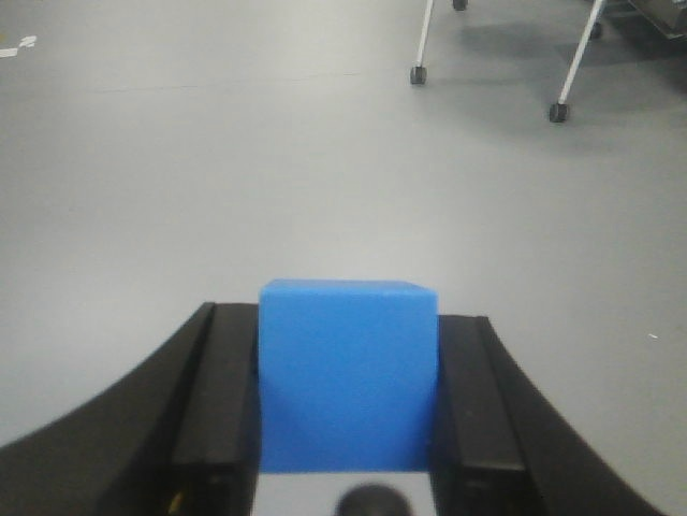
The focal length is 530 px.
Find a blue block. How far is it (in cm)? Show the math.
Pixel: (347, 348)
Edge pixels: (259, 376), (436, 376)
Size in pixels = 436 - 259 = 177 px
Actual size: about 3.8 cm
Distance from the camera = focal length * actual size / size in pixels = 530 * 3.8 / 177 = 11.4 cm
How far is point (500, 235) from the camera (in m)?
1.35
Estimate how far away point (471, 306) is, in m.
1.23
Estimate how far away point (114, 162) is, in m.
1.52
